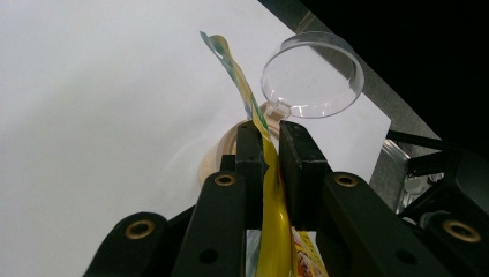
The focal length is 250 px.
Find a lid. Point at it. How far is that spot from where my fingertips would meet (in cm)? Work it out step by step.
Where the fingertips would meet: at (266, 143), depth ≈ 11.2 cm
Lid: at (311, 74), depth ≈ 19.9 cm
Forward = object depth - fingertip depth = 19.9 - 11.2 = 8.7 cm
Right of the fingertips ≈ 4.4 cm
Down from the fingertips ≈ -5.3 cm
Total distance = sqrt(forward^2 + right^2 + down^2) = sqrt(8.7^2 + 4.4^2 + (-5.3)^2) = 11.1 cm
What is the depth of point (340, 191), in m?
0.070
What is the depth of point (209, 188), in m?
0.072
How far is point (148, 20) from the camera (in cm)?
32.5
